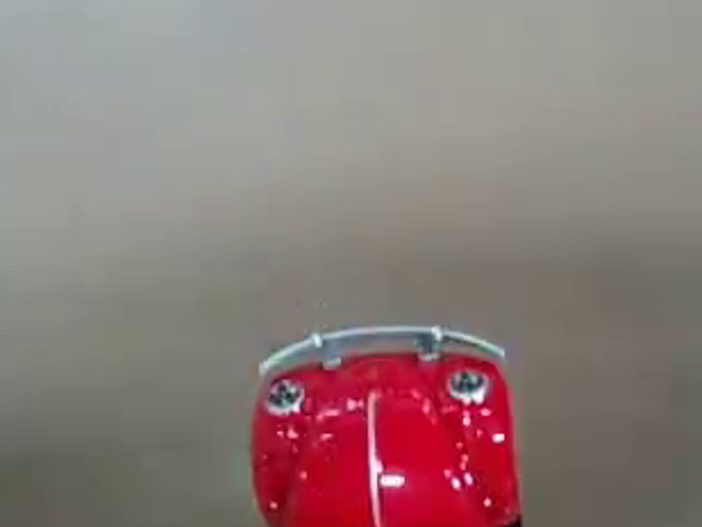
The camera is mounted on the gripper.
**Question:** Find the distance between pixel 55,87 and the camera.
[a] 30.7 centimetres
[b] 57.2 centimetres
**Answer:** a

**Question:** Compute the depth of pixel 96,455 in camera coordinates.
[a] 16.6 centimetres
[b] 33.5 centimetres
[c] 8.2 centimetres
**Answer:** b

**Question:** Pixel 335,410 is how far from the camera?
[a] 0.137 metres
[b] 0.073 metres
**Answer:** a

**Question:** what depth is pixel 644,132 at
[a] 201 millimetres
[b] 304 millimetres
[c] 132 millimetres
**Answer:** b

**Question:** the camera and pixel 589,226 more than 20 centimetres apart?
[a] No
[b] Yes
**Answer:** b

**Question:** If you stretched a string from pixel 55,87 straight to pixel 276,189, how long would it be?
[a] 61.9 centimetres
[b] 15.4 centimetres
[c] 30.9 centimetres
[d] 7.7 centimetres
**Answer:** d

